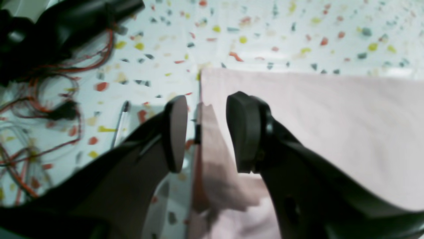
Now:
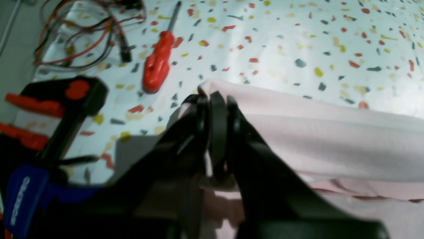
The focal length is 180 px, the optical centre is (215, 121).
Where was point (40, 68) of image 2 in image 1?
out of view
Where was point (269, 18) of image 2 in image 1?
hidden
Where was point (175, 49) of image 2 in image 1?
hidden
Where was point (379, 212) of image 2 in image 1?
out of view
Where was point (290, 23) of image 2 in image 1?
hidden
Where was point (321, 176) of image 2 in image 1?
out of view
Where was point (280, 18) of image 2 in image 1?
hidden
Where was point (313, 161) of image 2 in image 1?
out of view
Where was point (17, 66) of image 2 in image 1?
out of view
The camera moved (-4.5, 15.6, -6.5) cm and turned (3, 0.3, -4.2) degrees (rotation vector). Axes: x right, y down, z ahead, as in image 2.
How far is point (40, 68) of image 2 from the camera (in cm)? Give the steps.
In image 1: out of view, so can't triangulate
Depth by eye ≈ 21.2 cm
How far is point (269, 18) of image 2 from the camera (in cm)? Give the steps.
In image 1: hidden, so can't triangulate
Depth by eye ≈ 25.6 cm
